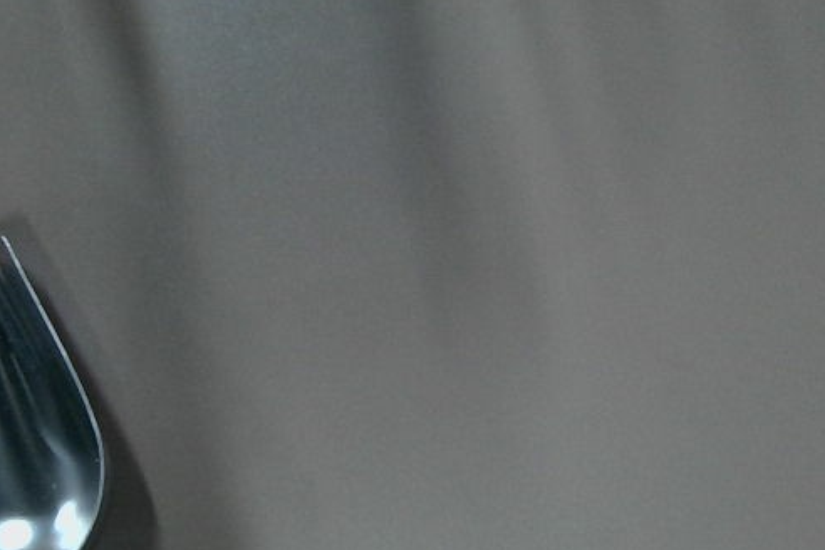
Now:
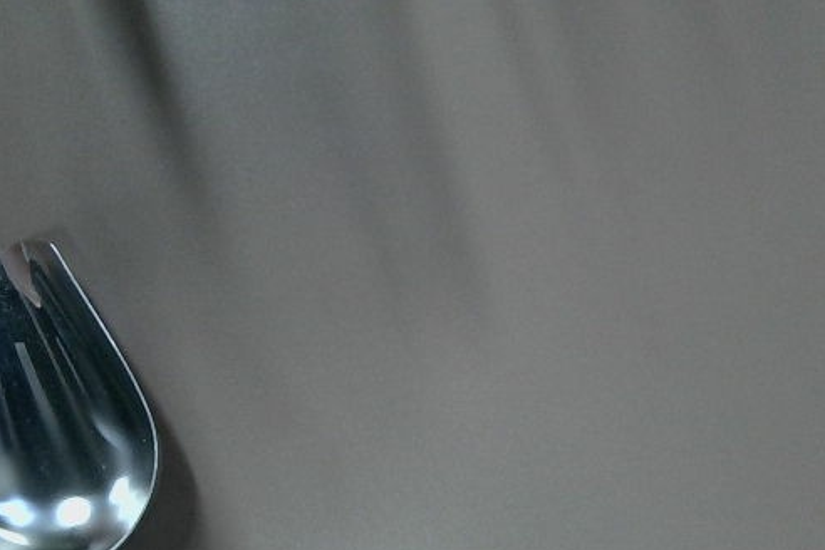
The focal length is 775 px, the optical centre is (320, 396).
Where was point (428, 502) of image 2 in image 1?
[412, 545]
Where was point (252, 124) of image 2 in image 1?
[237, 115]
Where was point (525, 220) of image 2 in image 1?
[537, 236]
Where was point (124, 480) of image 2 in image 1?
[71, 504]
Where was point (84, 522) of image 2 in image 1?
[23, 548]
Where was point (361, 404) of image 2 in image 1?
[342, 432]
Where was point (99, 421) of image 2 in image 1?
[49, 438]
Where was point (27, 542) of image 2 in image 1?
out of view
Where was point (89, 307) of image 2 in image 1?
[42, 309]
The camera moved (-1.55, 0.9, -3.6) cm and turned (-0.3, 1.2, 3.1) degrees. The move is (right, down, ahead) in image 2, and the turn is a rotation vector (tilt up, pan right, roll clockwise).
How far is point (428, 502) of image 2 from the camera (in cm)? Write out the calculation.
In image 1: (412, 545)
Lens distortion: small
Corrected for the turn = (412, 545) rotated by (0.3, -1.2, -3.1) degrees = (403, 536)
Parallax in y = 536 − 502 = 34 px
Pixels from centre = 536 − 396 = 140 px
Depth = (focal length × move down − pixels from centre × move ahead) ÷ parallax = (775 × 0.9 − 140 × (-3.6)) ÷ 34 = (697.5 − (-504)) ÷ 34 = 1201.5 ÷ 34 = 35.3 cm
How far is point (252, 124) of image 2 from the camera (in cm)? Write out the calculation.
In image 1: (237, 115)
Lens distortion: small
Corrected for the turn = (237, 115) rotated by (0.3, -1.2, -3.1) degrees = (205, 115)
Parallax in x = 205 − 252 = -47 px
Pixels from centre = 205 − 320 = -115 px
Depth = (focal length × move right − pixels from centre × move ahead) ÷ parallax = (775 × (-1.55) − (-115) × (-3.6)) ÷ (-47) = (-1201.25 − 414) ÷ (-47) = -1615.25 ÷ (-47) = 34.4 cm
